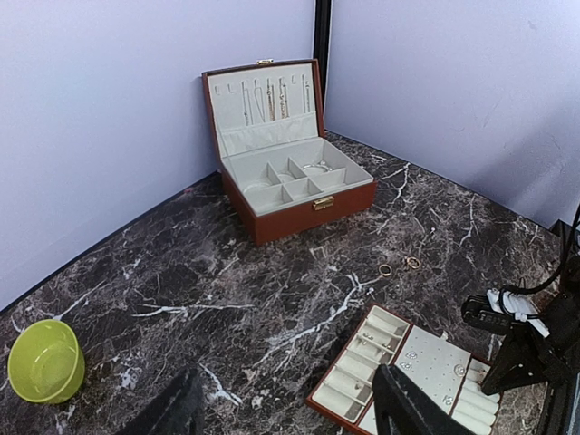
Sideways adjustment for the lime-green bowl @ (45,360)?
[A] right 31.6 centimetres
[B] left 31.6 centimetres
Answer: [B]
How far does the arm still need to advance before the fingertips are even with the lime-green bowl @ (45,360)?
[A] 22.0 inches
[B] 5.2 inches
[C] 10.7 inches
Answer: [B]
